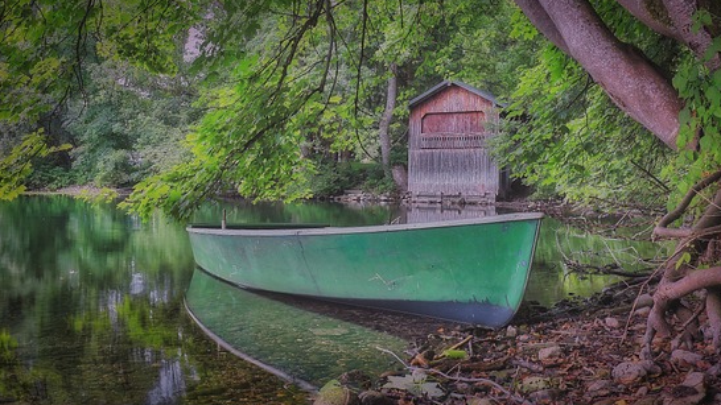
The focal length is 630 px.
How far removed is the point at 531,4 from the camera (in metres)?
4.44

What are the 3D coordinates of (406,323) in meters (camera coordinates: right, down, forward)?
(0.52, 1.37, 7.13)

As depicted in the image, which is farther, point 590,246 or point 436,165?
point 436,165

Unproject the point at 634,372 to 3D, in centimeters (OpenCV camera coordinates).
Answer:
(162, 101, 370)

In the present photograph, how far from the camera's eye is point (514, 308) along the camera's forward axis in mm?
6354

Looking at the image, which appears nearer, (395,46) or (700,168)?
(700,168)

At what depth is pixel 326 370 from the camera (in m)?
5.50

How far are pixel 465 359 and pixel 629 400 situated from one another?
5.55ft

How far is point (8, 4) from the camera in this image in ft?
12.6

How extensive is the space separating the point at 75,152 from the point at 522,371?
38528 mm

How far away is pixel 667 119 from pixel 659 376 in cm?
152

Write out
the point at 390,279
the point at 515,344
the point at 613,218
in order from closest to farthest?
the point at 515,344, the point at 390,279, the point at 613,218

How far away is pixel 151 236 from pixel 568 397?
14.9m

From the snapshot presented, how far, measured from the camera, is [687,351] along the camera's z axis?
12.3ft

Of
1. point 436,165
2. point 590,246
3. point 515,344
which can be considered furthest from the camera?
point 436,165

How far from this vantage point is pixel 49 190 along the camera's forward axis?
3777 cm

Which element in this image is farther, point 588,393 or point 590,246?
point 590,246

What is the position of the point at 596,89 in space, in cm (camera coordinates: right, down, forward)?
(289, -139, 761)

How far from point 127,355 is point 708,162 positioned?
5.16 m

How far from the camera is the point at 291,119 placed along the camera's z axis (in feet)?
21.3

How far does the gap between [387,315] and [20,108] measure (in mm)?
4677

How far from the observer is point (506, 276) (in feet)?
20.9

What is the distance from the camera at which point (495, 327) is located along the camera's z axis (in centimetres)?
649
